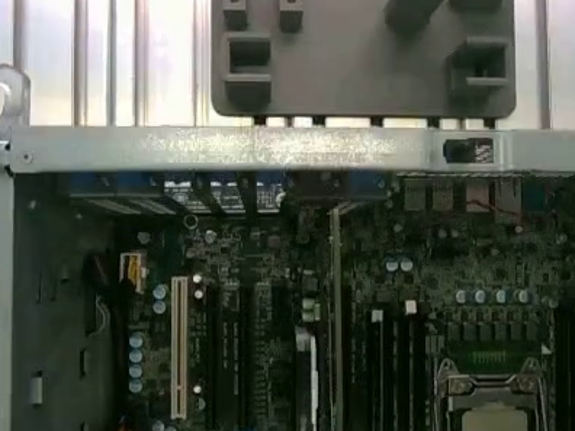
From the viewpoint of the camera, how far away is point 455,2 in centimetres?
39.2

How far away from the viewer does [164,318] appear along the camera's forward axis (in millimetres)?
356

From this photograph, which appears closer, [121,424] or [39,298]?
[39,298]

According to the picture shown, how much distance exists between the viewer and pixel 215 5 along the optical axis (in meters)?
0.390

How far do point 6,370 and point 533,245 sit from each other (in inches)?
12.31

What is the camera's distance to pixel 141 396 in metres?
0.351

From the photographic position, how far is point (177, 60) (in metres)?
0.393

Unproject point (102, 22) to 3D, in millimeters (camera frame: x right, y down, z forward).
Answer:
(-124, -129, 393)

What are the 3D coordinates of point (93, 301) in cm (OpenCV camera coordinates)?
(-10.5, 4.7, 31.4)

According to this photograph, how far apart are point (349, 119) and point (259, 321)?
0.148m

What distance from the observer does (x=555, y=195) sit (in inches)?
14.69

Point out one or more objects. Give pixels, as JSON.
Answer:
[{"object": "ram", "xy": [337, 321]}]

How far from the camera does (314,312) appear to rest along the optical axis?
12.11 inches

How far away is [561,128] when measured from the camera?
39.9 centimetres

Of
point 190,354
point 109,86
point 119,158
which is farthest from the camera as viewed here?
point 109,86

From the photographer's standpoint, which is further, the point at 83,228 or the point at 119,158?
the point at 83,228

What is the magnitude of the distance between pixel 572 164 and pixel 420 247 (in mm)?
154

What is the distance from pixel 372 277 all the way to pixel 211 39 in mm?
191
